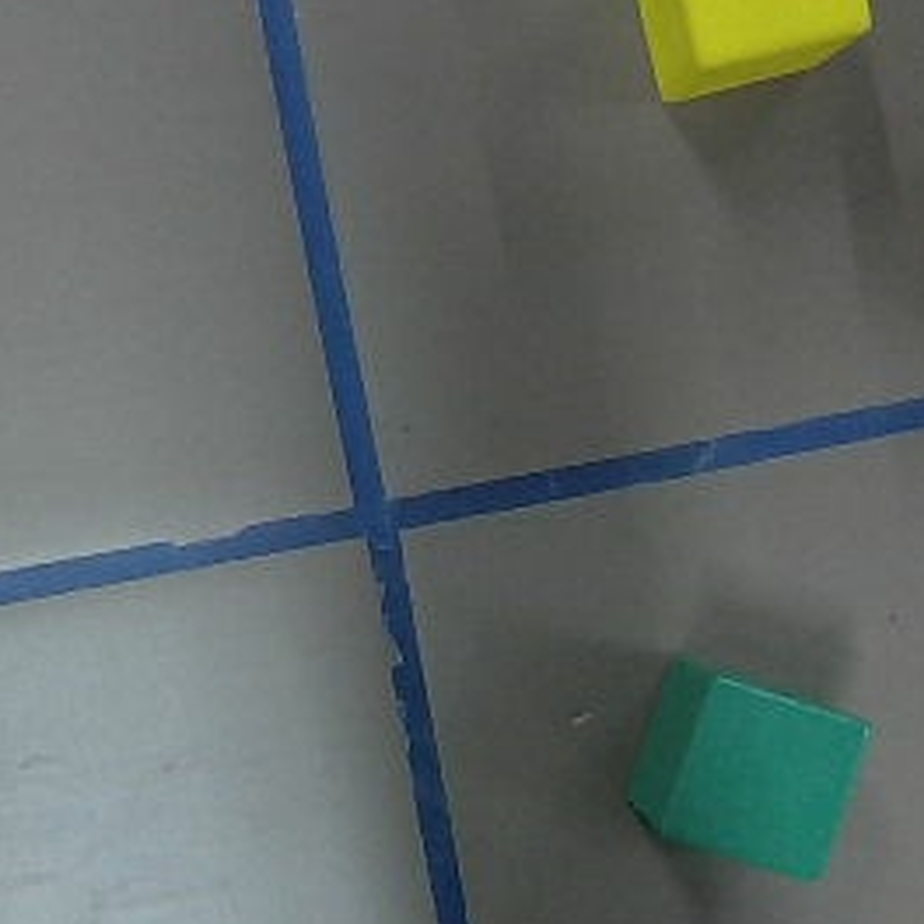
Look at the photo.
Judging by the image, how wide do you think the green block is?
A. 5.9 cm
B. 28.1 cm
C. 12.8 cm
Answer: A
